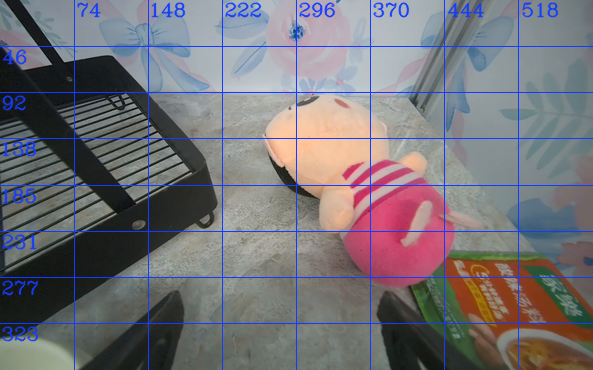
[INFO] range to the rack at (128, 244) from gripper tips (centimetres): 12.9
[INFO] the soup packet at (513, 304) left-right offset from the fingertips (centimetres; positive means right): 18.1
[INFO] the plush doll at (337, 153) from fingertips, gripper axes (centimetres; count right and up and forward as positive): [4.3, 3.4, 10.1]
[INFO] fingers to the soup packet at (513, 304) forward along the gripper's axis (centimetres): 4.7
